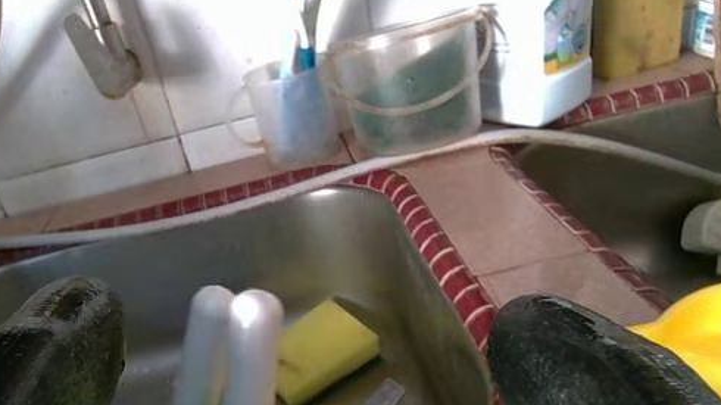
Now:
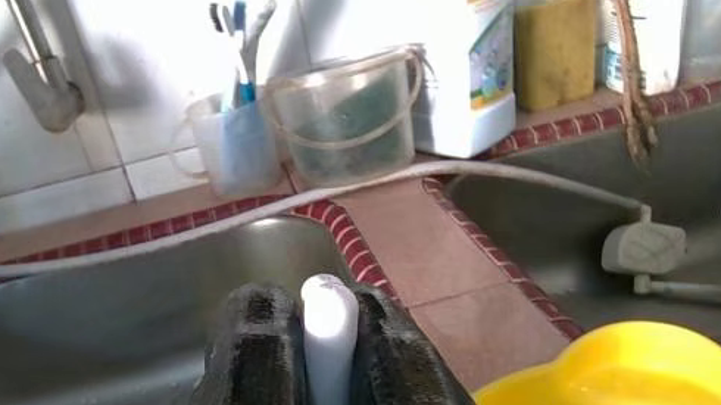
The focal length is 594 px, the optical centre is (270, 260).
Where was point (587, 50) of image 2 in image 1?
[674, 12]
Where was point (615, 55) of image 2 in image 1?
[706, 16]
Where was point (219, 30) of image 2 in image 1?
out of view
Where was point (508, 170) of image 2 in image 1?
[582, 139]
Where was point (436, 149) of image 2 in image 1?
[504, 118]
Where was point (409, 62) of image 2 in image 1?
[479, 24]
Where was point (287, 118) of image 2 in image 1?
[348, 83]
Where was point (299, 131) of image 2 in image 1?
[360, 97]
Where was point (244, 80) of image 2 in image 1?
[305, 44]
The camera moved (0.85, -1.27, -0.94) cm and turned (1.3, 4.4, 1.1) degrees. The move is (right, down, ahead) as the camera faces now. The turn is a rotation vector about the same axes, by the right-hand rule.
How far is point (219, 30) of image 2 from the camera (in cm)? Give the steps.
In image 1: out of view, so can't triangulate
Depth by eye: about 43.0 cm
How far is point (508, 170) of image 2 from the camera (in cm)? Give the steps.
In image 1: (582, 139)
Lens distortion: small
Corrected for the turn = (582, 139) rotated by (-1.3, -4.4, -1.1) degrees = (523, 152)
Shift in y = 152 - 170 = -18 px
Pixels from centre = 152 - 260 = -108 px
Depth = (focal length * move down - pixels from centre * move ahead) / shift = (594 * (-1.27) - (-108) * (-0.94)) / (-18) = (-754.38 - 101.52) / (-18) = -855.9 / (-18) = 47.5 cm
